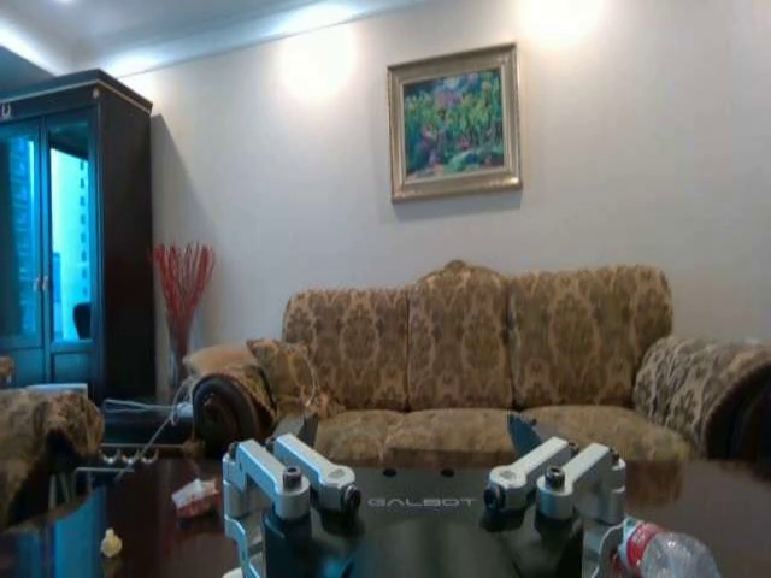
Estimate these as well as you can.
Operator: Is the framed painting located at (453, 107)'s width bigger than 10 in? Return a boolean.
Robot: True
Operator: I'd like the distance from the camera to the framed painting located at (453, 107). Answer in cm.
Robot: About 238.3 cm
